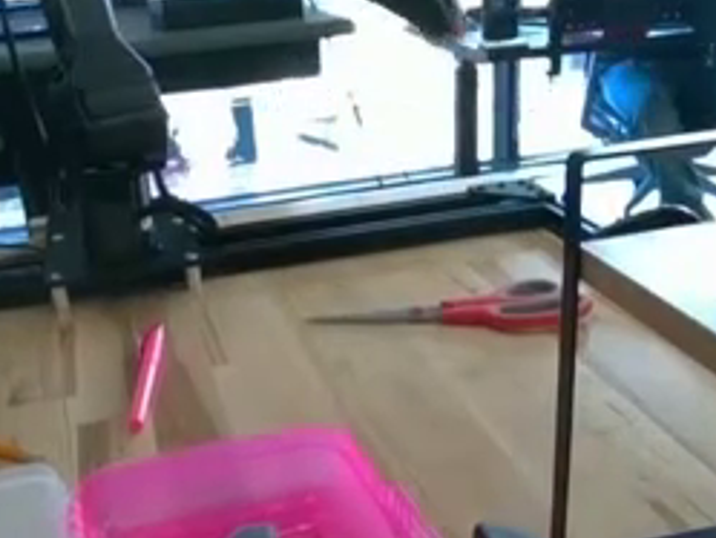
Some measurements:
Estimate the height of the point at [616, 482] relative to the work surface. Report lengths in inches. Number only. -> 0.0
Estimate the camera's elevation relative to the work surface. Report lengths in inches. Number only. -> 10.5
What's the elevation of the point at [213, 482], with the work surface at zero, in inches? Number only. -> 0.6
